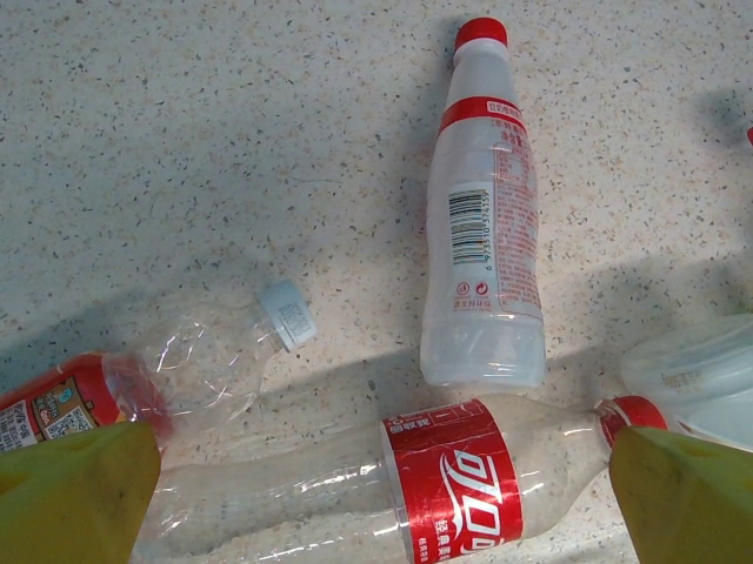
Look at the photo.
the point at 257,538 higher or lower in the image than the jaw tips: Lower
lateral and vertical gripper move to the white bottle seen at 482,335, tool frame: Right by 1.6 inches, down by 1.3 inches
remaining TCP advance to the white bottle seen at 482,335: 3.6 inches
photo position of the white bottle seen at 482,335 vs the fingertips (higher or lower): Higher
